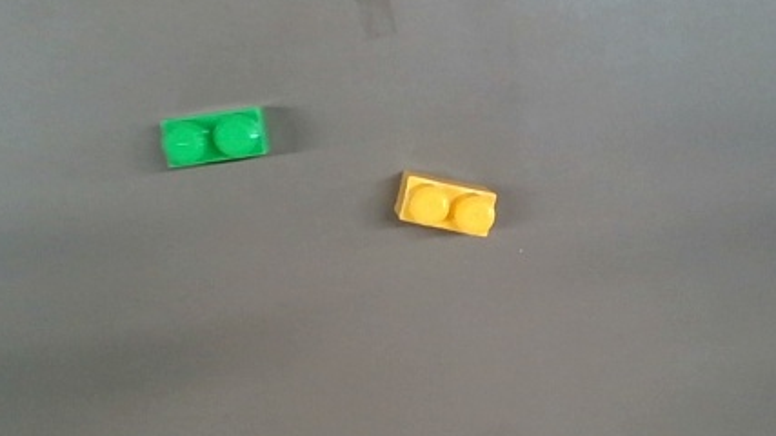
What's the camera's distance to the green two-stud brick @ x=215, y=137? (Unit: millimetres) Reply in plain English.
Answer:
440 millimetres, roughly.
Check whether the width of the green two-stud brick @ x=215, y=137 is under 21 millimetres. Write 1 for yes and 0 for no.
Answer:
0
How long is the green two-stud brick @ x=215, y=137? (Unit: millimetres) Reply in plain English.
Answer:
I make the green two-stud brick @ x=215, y=137 about 65 millimetres.
